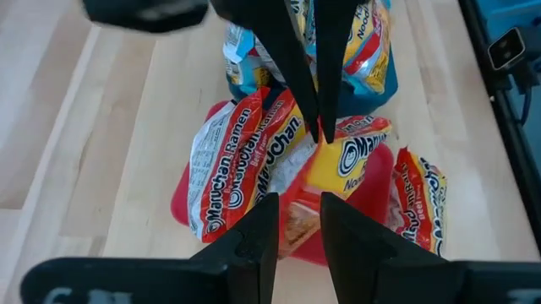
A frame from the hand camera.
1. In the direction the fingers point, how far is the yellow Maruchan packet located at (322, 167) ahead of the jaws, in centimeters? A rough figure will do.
8 centimeters.
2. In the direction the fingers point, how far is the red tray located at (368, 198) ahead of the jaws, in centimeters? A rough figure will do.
14 centimeters.
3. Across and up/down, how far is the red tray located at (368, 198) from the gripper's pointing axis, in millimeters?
The gripper should go 83 millimeters right and 76 millimeters down.
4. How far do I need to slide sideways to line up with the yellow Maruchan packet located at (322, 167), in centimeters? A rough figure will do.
2 centimeters right or so.
